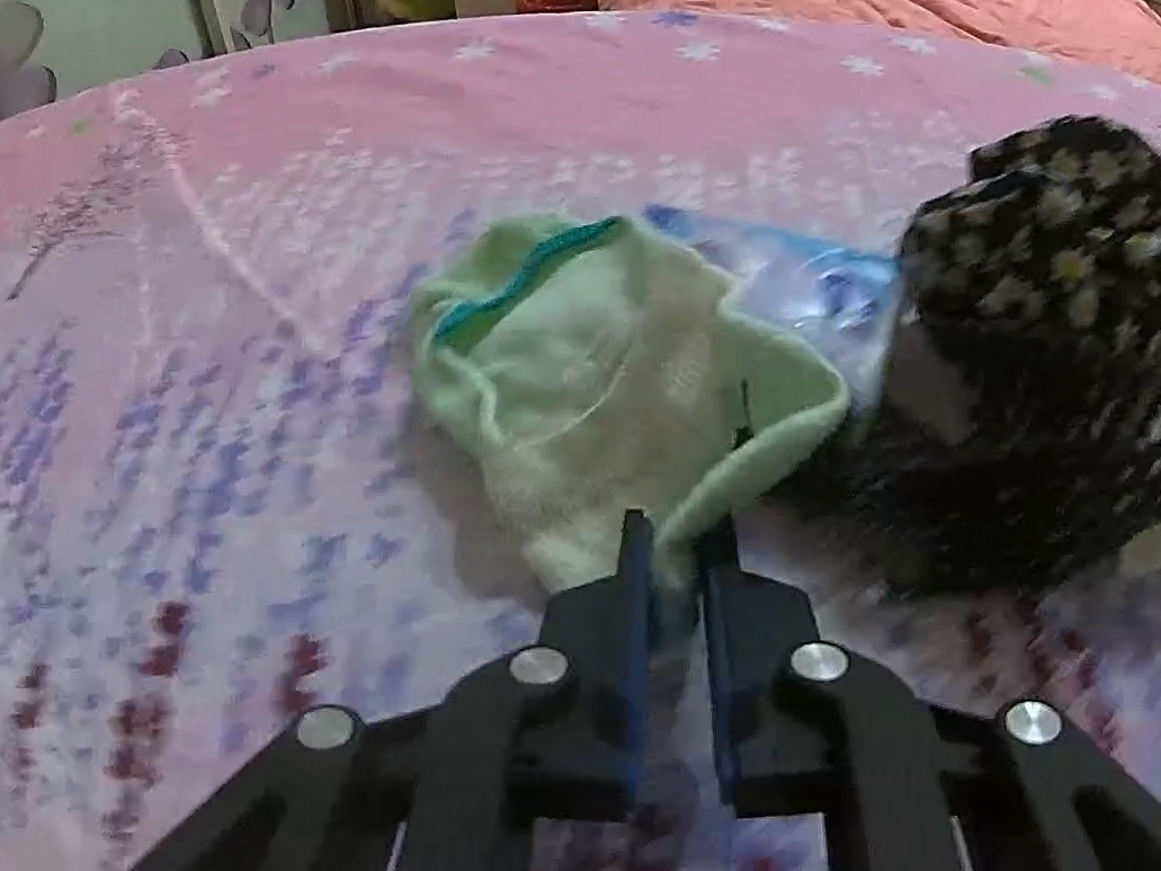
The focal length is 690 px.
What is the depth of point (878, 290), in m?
0.156
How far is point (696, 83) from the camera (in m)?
0.281
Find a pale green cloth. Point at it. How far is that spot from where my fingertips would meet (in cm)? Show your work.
Where the fingertips would meet: at (677, 544), depth ≈ 13.1 cm
Pale green cloth: at (616, 398), depth ≈ 13.4 cm
Forward = object depth - fingertip depth = 13.4 - 13.1 = 0.3 cm
Right of the fingertips ≈ -1.2 cm
Down from the fingertips ≈ -2.8 cm
Total distance = sqrt(forward^2 + right^2 + down^2) = sqrt(0.3^2 + (-1.2)^2 + (-2.8)^2) = 3.1 cm
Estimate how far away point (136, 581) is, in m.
0.123
